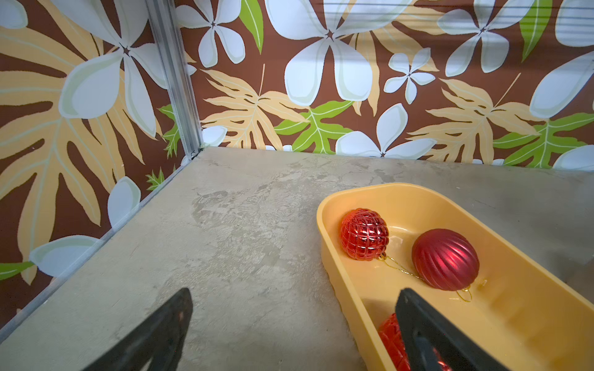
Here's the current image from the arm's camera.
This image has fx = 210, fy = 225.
For a straight-on approach to the yellow tray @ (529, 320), shift the end effector 20.3 cm to the right and 9.2 cm down.
Aligning the TCP with the red lattice bauble @ (363, 228) requires a shift to the right.
